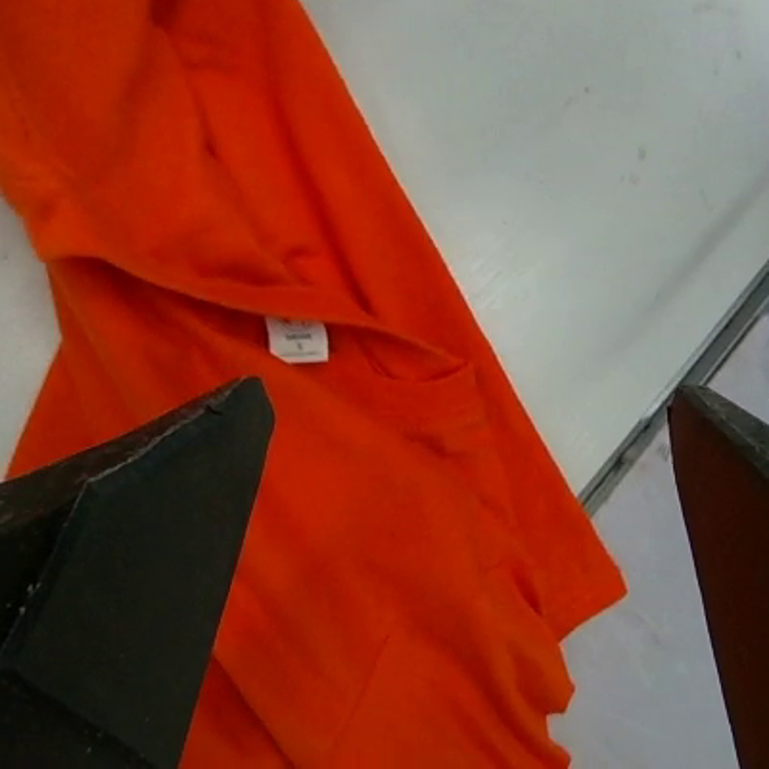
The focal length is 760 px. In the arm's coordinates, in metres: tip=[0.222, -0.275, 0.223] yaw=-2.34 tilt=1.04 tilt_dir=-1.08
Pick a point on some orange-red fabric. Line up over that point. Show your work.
Orange-red fabric: pixel (158, 112)
Where the gripper would land: (284, 385)
Offset right in the picture ≈ -0.051 m
Offset up in the picture ≈ 0.108 m
Picture right, in the arm's axes = (cos(yaw), sin(yaw)) = (cos(-2.34), sin(-2.34)) = (-0.696, -0.718)
Picture up, in the arm's axes = (-sin(yaw), cos(yaw)) = (0.718, -0.696)
Move = offset right * picture right + offset up * picture up = -0.051 * (-0.696, -0.718) + 0.108 * (0.718, -0.696) = (0.113, -0.039) m
New position = tip + move = (0.222, -0.275) + (0.113, -0.039) = (0.335, -0.314) m
Length of the move = sqrt(0.113^2 + (-0.039)^2) = 0.120 m
Already lined up (within 0.02 m)? 0.120 >= 0.02, so no
